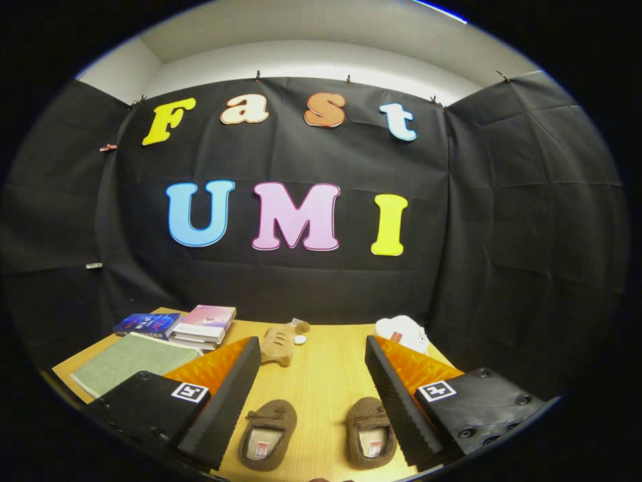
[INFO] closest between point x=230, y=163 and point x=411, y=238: point x=230, y=163
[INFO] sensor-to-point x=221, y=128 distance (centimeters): 80.9
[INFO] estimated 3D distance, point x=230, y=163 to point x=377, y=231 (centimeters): 72.4
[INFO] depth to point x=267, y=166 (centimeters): 85.1
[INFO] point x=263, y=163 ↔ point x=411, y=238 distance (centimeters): 76.5
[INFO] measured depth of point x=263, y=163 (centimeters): 84.8
